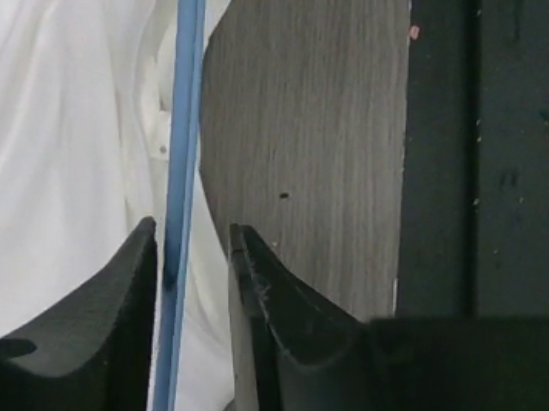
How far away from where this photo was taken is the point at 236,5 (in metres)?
0.309

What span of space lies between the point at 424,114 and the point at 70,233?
183mm

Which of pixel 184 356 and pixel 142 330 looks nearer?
pixel 142 330

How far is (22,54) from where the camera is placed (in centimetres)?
30.0

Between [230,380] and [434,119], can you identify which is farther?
[434,119]

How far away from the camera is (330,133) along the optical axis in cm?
29.9

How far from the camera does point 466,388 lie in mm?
34

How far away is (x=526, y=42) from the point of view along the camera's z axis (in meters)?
0.291

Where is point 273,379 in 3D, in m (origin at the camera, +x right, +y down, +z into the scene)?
(0.000, 0.018, 0.066)

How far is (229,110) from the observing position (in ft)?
1.001

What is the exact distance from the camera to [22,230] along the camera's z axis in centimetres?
29.2

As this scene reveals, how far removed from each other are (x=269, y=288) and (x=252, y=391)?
0.019 m

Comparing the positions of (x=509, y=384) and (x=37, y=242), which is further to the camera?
(x=37, y=242)

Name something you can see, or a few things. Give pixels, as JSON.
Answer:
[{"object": "hanger", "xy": [191, 19]}]

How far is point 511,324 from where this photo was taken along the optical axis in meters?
0.038

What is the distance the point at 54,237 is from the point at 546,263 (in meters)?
0.229

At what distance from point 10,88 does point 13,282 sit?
0.327 feet

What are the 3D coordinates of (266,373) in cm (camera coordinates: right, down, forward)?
(-0.1, 2.0, 7.3)
